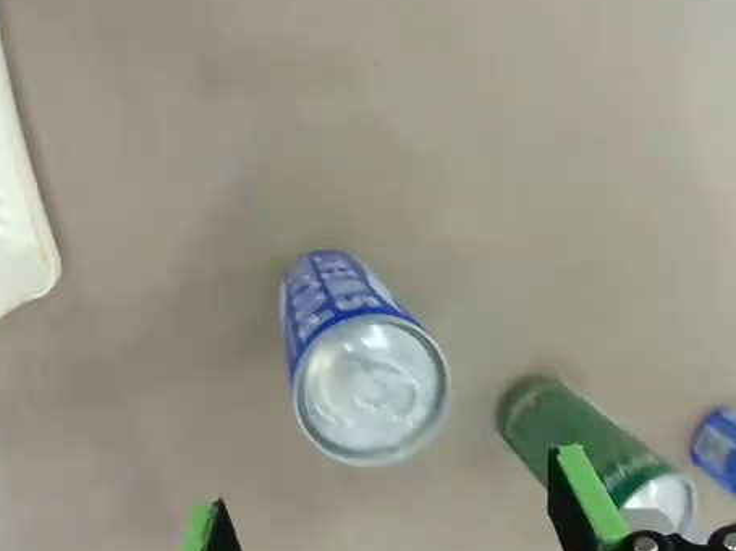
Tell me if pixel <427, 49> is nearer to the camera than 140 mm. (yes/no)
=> No.
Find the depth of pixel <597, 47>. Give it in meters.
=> 0.315 m.
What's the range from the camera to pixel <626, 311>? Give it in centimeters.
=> 35.5 cm.
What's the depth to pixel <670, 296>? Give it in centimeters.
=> 36.0 cm.
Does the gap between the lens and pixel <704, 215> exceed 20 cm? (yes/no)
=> Yes.
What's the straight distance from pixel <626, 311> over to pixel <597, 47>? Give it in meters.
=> 0.168 m.
